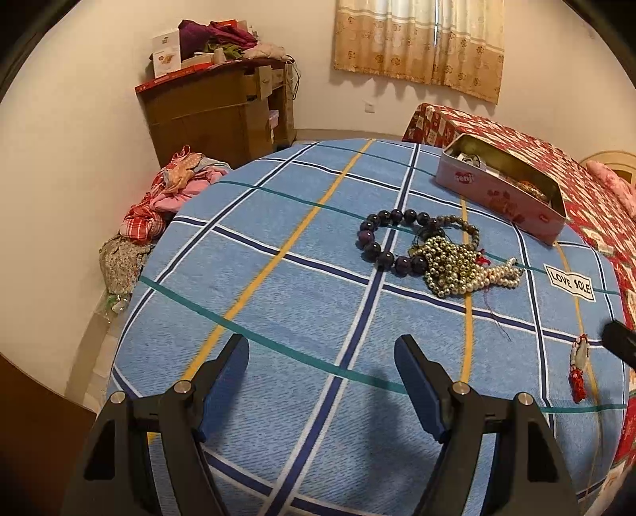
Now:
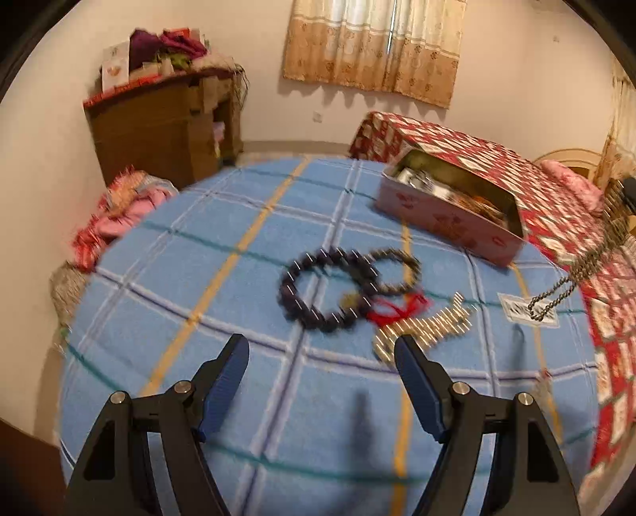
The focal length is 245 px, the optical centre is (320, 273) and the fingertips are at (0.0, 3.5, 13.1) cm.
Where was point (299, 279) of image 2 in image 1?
[376, 230]
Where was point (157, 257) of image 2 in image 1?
[240, 205]
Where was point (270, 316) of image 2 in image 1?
[351, 256]
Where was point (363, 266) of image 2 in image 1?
[431, 225]
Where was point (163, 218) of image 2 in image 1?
[240, 178]
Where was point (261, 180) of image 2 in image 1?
[333, 153]
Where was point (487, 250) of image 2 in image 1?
[534, 226]
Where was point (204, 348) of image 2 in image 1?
[292, 277]
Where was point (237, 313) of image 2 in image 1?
[321, 252]
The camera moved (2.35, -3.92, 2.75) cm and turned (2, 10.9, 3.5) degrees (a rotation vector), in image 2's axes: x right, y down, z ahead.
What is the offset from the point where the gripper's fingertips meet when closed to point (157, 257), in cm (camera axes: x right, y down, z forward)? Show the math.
Same point in image 1: (240, 205)
Lens distortion: large, but it mostly cancels out here
Without the rotation = (240, 205) rotated by (-2, -10.9, -3.5) degrees = (181, 215)
Parallax in y = 215 - 257 = -42 px
Pixels from centre = 215 - 273 = -58 px
Depth = (focal length * move down - pixels from centre * move ahead) / parallax = (245 * (-3.92) - (-58) * 2.75) / (-42) = (-960.4 - (-159.5)) / (-42) = -800.9 / (-42) = 19.1 cm
Right of the camera ~ -15.2 cm
Down from the camera ~ -1.5 cm
From the fingertips = (right, down, depth) - fingertips = (-15.2, -1.5, 19.1) - (0.0, 3.5, 13.1) = (-15.2, -5.0, 6.0) cm
Would the fingertips close on that exact spot? no
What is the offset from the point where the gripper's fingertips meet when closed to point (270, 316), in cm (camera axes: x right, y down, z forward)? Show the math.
Same point in image 1: (351, 256)
Lens distortion: small
Without the rotation = (351, 256) rotated by (-2, -10.9, -3.5) degrees = (303, 264)
Parallax in y = 264 - 316 = -52 px
Pixels from centre = 264 - 273 = -9 px
Depth = (focal length * move down - pixels from centre * move ahead) / parallax = (245 * (-3.92) - (-9) * 2.75) / (-52) = (-960.4 - (-24.75)) / (-52) = -935.65 / (-52) = 18.0 cm
Right of the camera = (x - centre x) * depth / focal length = (270 - 320) * 18.0 / 245 = -3.7 cm
Down from the camera = (y - centre y) * depth / focal length = (316 - 273) * 18.0 / 245 = 3.2 cm
From the fingertips = (right, down, depth) - fingertips = (-3.7, 3.2, 18.0) - (0.0, 3.5, 13.1) = (-3.7, -0.3, 4.9) cm
Would the fingertips close on that exact spot? no
